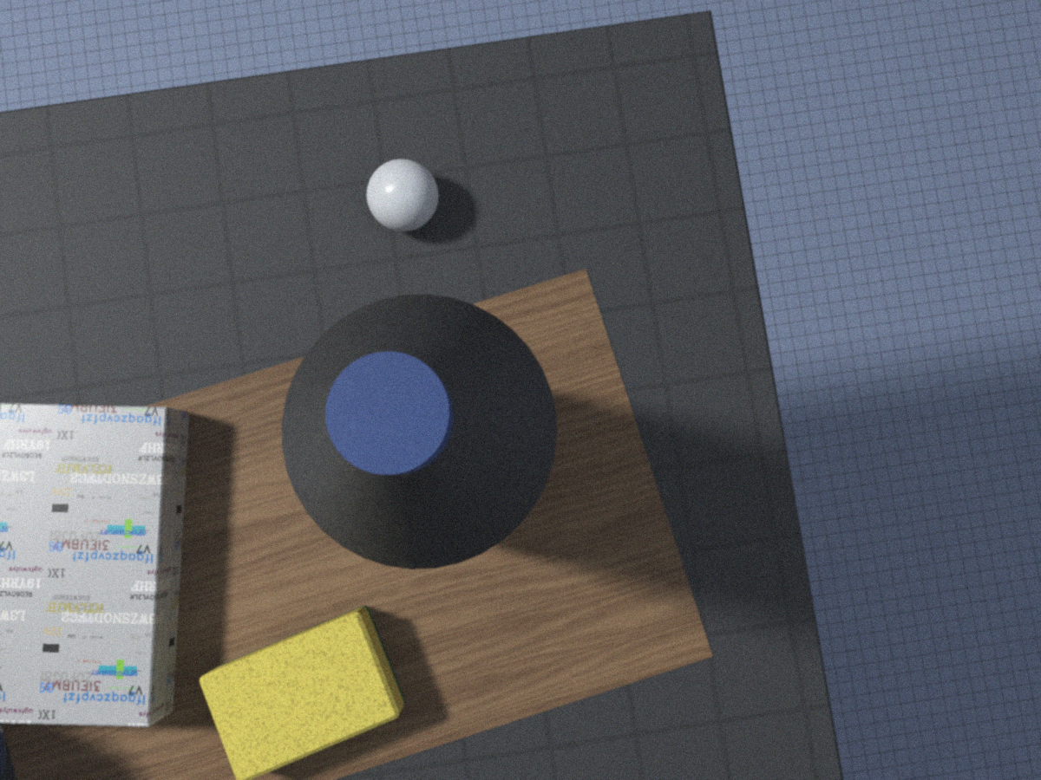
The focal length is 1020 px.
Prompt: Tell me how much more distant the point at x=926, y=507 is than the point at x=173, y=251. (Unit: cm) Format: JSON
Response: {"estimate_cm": 87.1}

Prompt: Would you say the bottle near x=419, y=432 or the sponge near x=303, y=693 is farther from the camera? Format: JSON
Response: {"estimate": "sponge"}

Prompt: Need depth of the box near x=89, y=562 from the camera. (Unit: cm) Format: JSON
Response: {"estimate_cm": 51.5}

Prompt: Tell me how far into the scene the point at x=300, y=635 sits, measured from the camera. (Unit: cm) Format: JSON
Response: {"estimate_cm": 51.8}

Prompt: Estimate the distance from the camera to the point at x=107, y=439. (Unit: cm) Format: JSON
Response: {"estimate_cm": 52.1}

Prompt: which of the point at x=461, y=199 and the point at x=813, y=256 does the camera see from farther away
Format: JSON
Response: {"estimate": "point at x=813, y=256"}

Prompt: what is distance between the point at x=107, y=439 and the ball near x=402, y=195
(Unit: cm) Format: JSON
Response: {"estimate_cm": 19.7}

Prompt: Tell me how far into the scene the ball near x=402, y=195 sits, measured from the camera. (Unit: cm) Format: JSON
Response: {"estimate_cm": 53.2}

